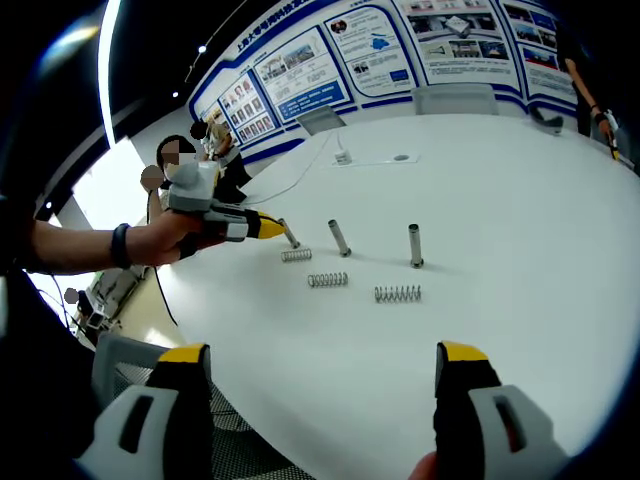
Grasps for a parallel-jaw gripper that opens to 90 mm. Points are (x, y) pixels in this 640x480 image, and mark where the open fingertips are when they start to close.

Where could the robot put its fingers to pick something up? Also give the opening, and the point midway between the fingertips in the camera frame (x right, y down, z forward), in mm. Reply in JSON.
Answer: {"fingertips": [[405, 304], [409, 282]], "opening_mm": 30, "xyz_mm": [92, 50, 215]}

